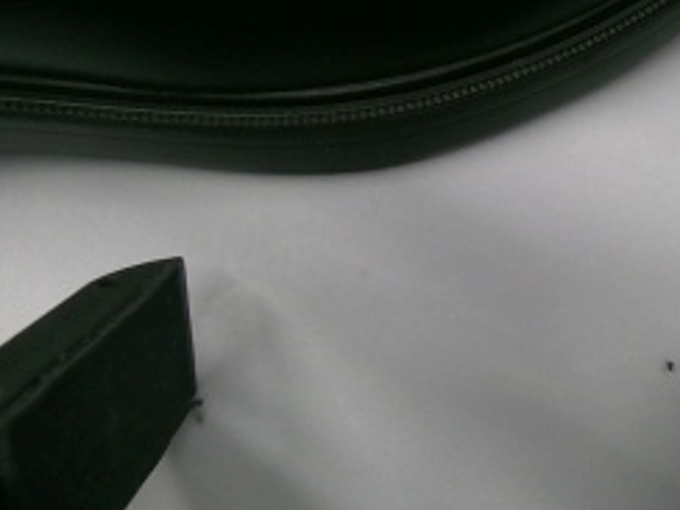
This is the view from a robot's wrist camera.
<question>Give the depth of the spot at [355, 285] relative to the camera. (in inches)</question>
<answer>5.5 in</answer>
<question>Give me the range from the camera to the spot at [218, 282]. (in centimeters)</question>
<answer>14.3 cm</answer>
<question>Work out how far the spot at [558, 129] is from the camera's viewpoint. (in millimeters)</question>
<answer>145 mm</answer>
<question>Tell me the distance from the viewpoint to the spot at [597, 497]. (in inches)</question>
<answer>4.5 in</answer>
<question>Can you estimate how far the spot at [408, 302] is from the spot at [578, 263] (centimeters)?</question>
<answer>4.0 cm</answer>
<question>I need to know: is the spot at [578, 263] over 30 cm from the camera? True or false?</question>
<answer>false</answer>
